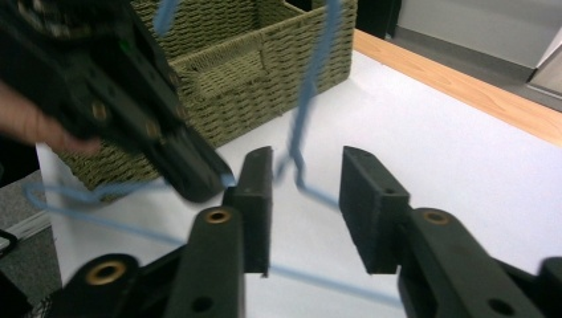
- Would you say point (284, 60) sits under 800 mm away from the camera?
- Yep
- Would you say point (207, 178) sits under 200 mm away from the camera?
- Yep
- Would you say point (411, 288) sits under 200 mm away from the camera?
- Yep
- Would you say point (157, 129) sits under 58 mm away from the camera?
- Nope
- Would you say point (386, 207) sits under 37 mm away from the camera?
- Nope
